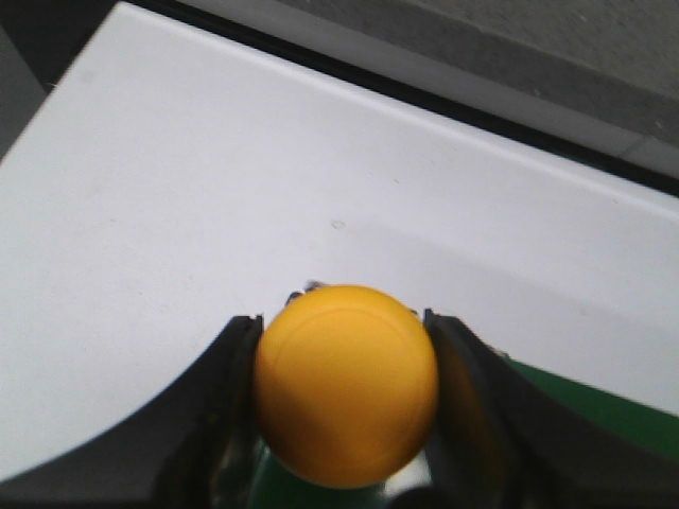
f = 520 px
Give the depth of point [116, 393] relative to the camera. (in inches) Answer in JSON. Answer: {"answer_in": 12}
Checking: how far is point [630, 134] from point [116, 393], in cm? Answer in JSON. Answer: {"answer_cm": 37}
